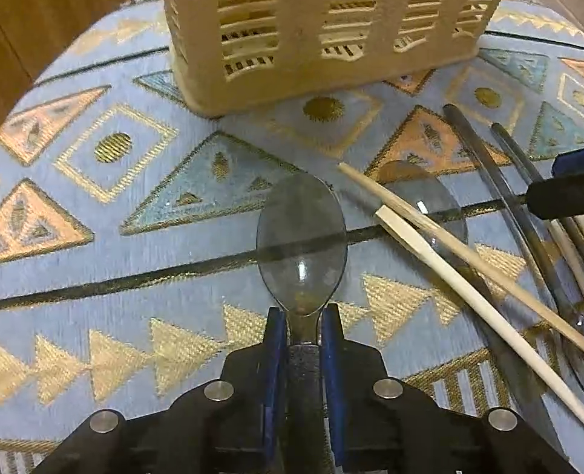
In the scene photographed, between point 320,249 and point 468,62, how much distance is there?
0.165 metres

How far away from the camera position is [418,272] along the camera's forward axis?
0.470 ft

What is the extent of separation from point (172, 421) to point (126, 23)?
9.20 inches

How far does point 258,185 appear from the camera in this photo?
0.155 m

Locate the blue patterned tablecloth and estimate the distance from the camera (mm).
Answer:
[63, 251], 138 mm

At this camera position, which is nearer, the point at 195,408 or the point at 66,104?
the point at 195,408

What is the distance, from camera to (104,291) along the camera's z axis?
133 millimetres

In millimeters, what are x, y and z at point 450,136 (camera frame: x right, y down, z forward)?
(80, -51, 172)

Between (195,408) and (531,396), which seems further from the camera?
(531,396)

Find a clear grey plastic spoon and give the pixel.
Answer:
(302, 239)

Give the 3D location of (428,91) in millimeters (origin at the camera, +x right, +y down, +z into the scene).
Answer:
(75, -80, 184)

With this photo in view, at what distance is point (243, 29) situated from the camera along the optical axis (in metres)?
0.130

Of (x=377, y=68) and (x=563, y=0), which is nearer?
(x=377, y=68)

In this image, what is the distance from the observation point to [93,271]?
0.136m

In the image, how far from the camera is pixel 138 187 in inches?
5.96

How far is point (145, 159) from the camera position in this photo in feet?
0.515

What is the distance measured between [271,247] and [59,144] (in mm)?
123

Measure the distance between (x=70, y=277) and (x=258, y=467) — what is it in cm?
11.3

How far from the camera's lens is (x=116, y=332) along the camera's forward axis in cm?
12.8
